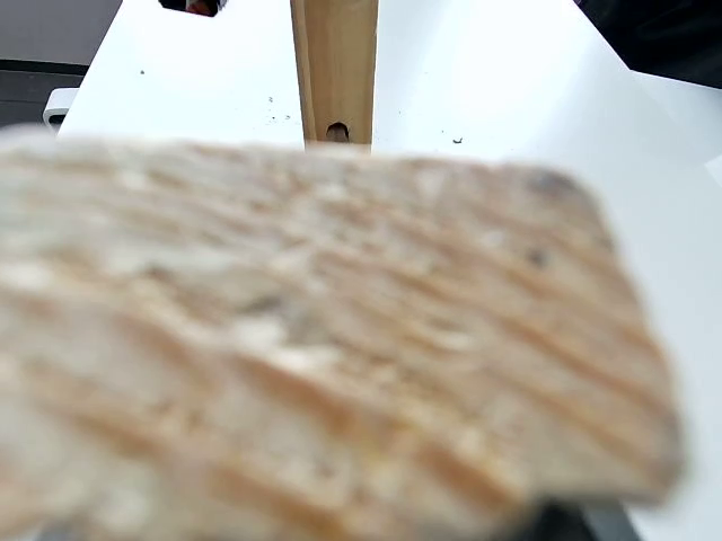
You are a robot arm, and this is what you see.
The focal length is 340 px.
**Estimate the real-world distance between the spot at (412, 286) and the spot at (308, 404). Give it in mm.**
52mm

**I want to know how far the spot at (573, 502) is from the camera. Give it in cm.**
8.8cm

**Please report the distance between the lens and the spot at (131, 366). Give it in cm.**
7.1cm

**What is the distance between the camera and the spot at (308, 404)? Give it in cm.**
7.2cm

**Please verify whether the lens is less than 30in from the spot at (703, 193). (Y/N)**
Y

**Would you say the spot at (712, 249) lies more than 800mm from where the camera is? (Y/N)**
N

